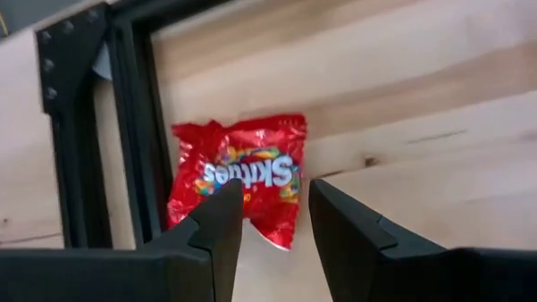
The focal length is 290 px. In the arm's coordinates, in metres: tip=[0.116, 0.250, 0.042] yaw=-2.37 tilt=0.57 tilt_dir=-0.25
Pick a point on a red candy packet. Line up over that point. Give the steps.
Red candy packet: pixel (249, 151)
Where the gripper would land: (297, 191)
Error right in the picture ≈ -0.025 m
Error up in the picture ≈ 0.022 m
Picture right, in the arm's axes = (cos(yaw), sin(yaw)) = (cos(-2.37), sin(-2.37)) = (-0.717, -0.697)
Picture up, in the arm's axes = (-sin(yaw), cos(yaw)) = (0.697, -0.717)
Move = error right * picture right + error up * picture up = -0.025 * (-0.717, -0.697) + 0.022 * (0.697, -0.717) = (0.033, 0.002) m
Goal = tip + move = (0.116, 0.250) + (0.033, 0.002) = (0.149, 0.252) m
Length of the move = sqrt(0.033^2 + 0.002^2) = 0.033 m
Lined up to begin with (within 0.02 m)? 0.033 >= 0.02, so no
